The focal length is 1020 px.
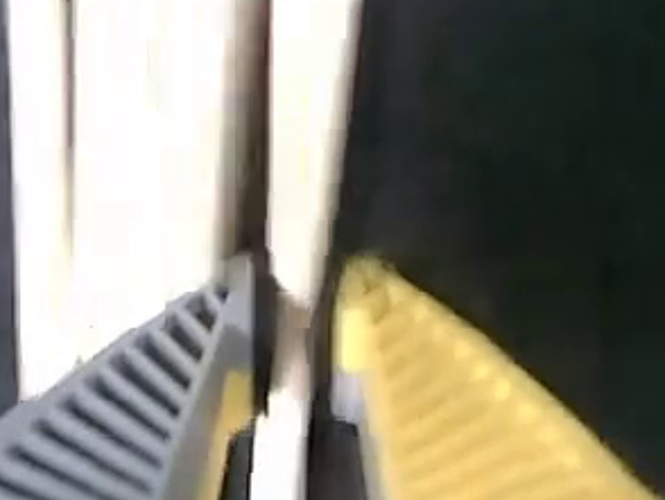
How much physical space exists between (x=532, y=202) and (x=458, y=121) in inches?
0.63

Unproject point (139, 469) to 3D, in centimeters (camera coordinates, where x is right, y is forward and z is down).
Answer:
(-1.8, 10.0, 2.1)

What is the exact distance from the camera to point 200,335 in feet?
0.41

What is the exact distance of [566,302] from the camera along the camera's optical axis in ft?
0.49

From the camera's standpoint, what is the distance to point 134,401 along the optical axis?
4.28 inches

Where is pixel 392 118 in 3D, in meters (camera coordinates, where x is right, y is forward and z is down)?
(0.008, 0.136, -0.018)

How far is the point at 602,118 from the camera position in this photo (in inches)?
5.27

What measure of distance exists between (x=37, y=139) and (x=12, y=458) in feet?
0.19

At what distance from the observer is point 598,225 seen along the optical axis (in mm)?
142

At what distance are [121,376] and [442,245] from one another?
52 millimetres

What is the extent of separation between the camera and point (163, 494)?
0.10 m

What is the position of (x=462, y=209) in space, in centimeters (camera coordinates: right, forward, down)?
(1.8, 14.2, -0.6)

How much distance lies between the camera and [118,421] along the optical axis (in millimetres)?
105

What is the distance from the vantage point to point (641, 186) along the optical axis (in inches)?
5.44

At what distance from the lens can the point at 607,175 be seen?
13.8 cm
